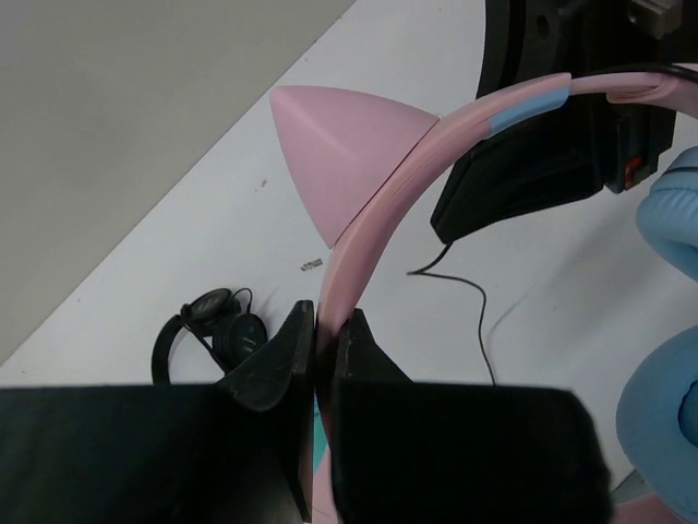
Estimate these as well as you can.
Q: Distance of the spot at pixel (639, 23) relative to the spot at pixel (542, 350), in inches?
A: Estimated: 13.6 inches.
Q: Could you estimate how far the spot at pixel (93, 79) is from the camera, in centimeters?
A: Estimated at 53.8 centimeters.
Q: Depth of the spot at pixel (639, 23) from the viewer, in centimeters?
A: 13.4 centimeters.
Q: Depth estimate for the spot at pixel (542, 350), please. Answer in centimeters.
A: About 42.3 centimeters from the camera.
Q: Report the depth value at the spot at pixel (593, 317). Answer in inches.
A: That's 16.4 inches.
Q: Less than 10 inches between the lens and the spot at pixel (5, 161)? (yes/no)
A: No
